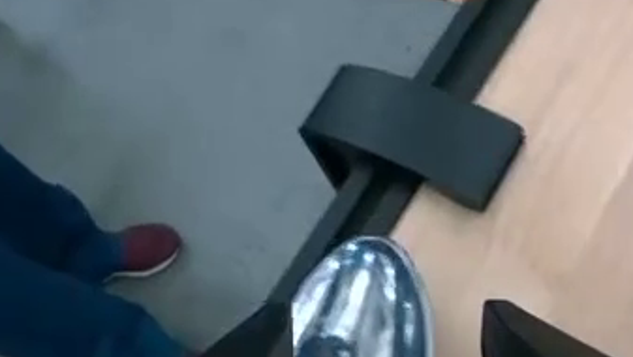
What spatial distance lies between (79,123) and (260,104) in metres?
0.418

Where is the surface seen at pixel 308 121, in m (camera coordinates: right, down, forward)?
(-0.002, -0.016, 0.173)

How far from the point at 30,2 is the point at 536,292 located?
1.685 metres

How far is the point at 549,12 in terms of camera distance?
174mm

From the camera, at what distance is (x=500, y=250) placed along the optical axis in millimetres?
147

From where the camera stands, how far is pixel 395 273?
12.7cm

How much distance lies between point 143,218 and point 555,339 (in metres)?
1.152

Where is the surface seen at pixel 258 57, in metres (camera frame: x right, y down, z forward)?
(-0.120, -0.248, 1.282)

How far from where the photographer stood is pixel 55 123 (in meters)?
1.358

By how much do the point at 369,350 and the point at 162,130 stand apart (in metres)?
1.199

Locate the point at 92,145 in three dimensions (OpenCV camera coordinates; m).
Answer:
(-0.471, -0.067, 1.300)

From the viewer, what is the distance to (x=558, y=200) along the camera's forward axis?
149 millimetres

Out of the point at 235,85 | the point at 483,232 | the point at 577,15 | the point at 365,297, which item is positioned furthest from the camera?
the point at 235,85

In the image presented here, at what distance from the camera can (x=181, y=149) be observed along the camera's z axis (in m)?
1.232

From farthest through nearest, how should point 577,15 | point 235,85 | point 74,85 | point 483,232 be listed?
point 74,85, point 235,85, point 577,15, point 483,232

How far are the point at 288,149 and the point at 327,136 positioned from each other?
0.998 m

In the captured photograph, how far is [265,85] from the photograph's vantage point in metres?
1.244

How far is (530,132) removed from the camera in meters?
0.159

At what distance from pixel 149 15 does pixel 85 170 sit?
40.0 centimetres

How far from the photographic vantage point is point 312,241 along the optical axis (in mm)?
160

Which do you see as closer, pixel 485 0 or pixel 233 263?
pixel 485 0

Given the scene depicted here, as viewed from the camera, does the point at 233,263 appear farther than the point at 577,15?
Yes

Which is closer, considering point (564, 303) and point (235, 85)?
point (564, 303)
